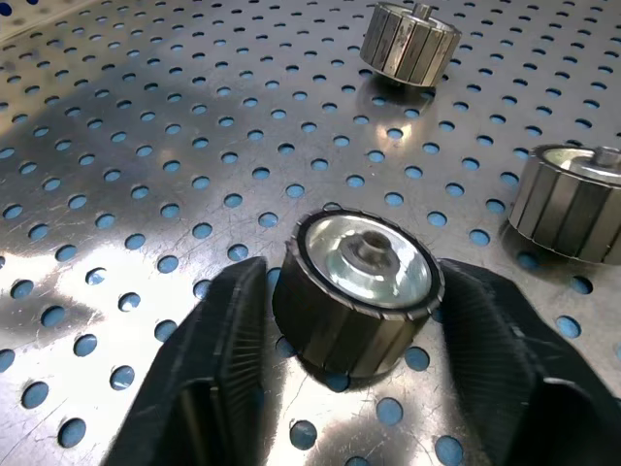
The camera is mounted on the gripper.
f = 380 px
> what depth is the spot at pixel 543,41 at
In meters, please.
0.195 m
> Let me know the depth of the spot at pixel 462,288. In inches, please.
3.6 in
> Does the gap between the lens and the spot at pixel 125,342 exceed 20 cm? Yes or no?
No
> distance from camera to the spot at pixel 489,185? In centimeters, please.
13.3 cm
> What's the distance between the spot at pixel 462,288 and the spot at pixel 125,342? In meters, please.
0.087 m
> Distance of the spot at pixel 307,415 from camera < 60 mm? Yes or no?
No
